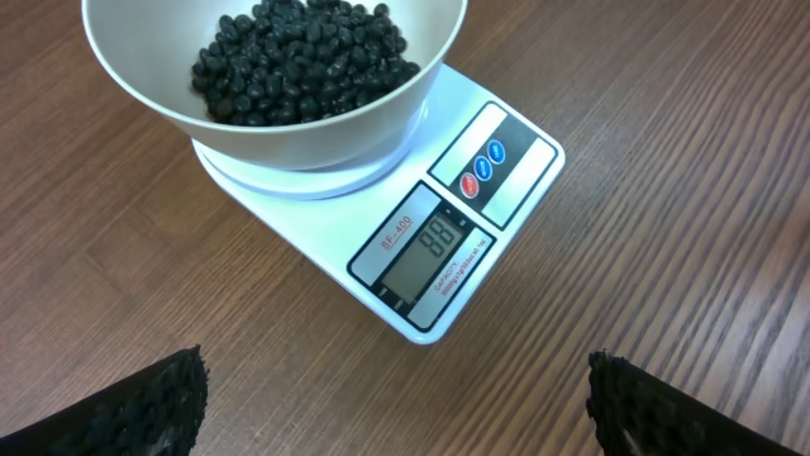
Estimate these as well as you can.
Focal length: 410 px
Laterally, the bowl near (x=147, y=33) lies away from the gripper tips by 5 inches to the left.
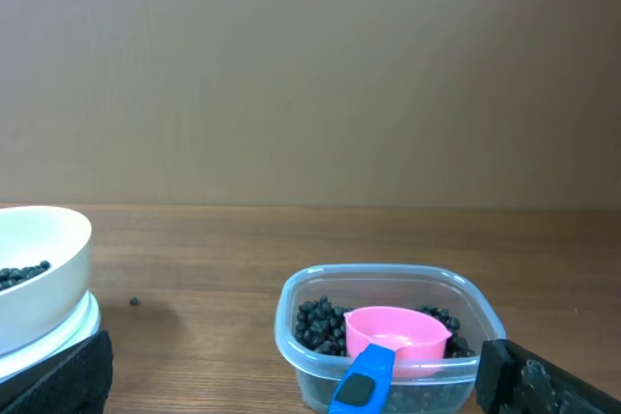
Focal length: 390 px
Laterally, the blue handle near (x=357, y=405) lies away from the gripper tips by 1 inch to the right.
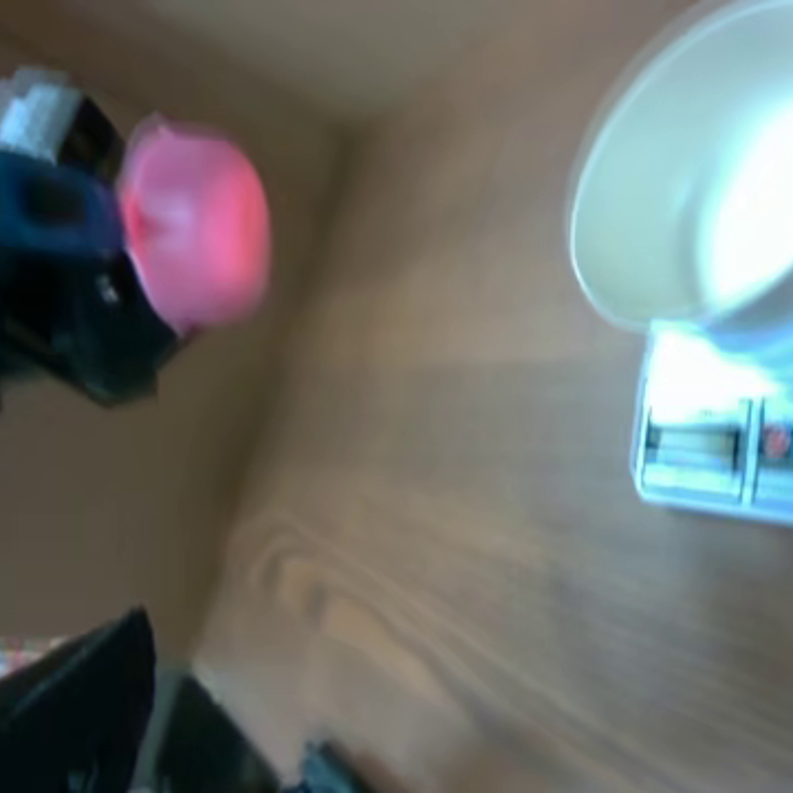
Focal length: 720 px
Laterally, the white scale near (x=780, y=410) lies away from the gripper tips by 5 inches to the right.
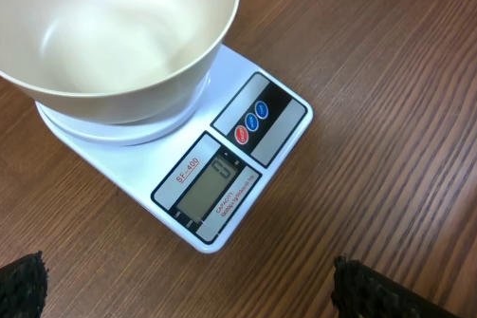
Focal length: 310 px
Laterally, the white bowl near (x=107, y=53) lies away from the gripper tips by 3 inches to the left.
